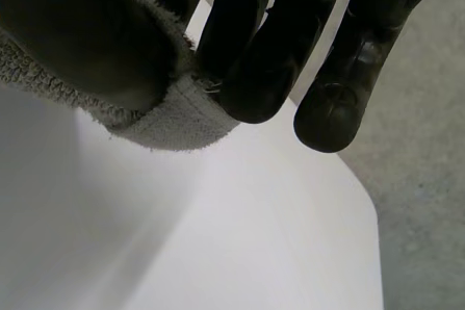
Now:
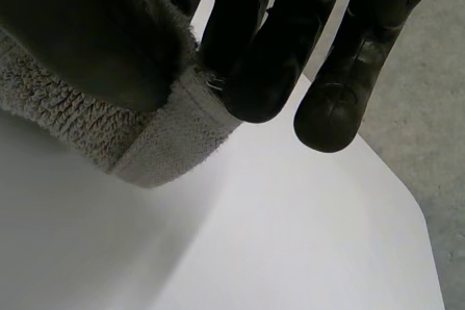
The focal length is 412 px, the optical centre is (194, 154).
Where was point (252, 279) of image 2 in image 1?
[177, 276]
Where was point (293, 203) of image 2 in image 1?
[233, 202]
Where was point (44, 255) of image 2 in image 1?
out of view
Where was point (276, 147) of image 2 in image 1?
[222, 146]
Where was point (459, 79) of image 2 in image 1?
[413, 81]
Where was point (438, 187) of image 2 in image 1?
[391, 185]
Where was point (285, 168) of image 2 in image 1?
[229, 166]
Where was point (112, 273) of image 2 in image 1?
[27, 272]
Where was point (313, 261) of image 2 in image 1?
[246, 258]
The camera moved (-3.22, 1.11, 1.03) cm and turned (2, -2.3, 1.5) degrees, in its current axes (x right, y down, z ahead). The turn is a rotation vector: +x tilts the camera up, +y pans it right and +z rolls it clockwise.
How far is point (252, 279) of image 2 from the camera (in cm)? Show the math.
Match in image 1: (177, 276)
Lens distortion: small
With the camera's turn undone = (177, 276) rotated by (-2, 2.3, -1.5) degrees = (197, 292)
Disparity in x = 197 − 252 = -55 px
Pixels from centre = 197 − 194 = 3 px
Depth = (focal length × move right − pixels from centre × move ahead) / disparity = (412 × (-3.22) − 3 × 1.03) / (-55) = (-1326.64 − 3.09) / (-55) = -1329.73 / (-55) = 24.2 cm
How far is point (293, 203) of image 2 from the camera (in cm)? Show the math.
Match in image 1: (233, 202)
Lens distortion: small
With the camera's turn undone = (233, 202) rotated by (-2, 2.3, -1.5) degrees = (251, 216)
Disparity in x = 251 − 293 = -42 px
Pixels from centre = 251 − 194 = 57 px
Depth = (focal length × move right − pixels from centre × move ahead) / disparity = (412 × (-3.22) − 57 × 1.03) / (-42) = (-1326.64 − 58.71) / (-42) = -1385.35 / (-42) = 33.0 cm
